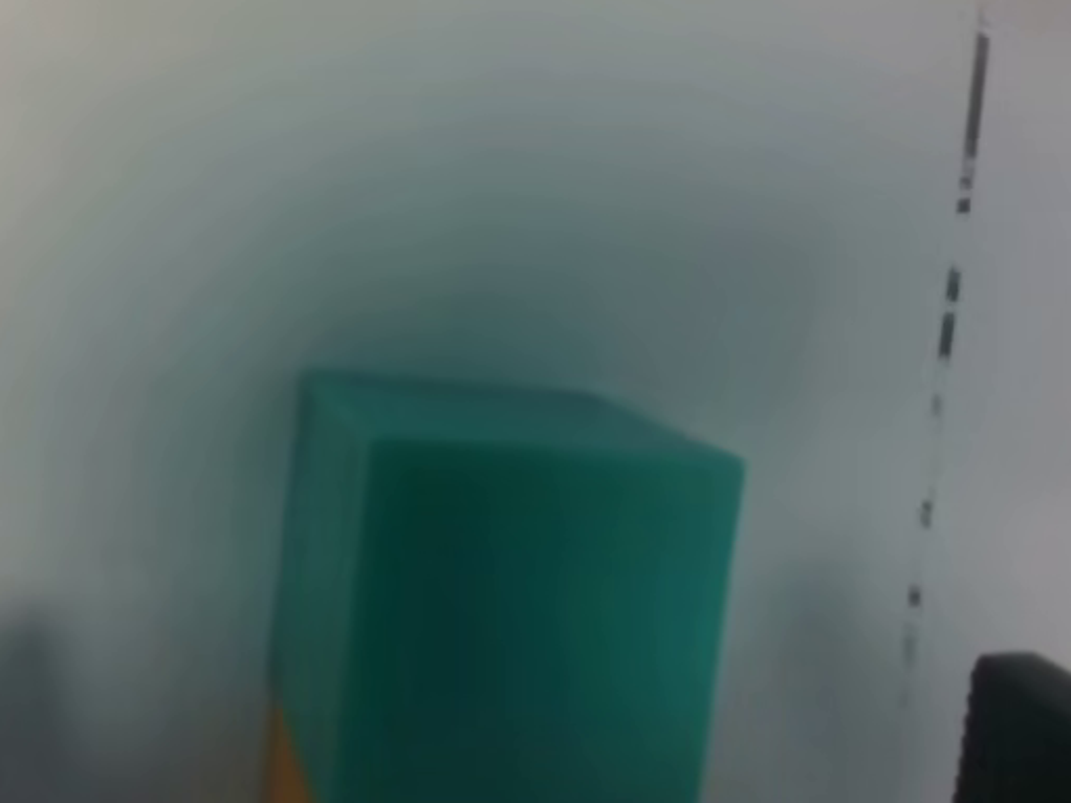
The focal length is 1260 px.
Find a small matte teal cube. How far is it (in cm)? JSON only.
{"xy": [508, 554], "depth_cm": 11.5}
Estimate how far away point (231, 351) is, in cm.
14.2
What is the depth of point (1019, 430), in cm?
17.8
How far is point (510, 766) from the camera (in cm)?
11.8
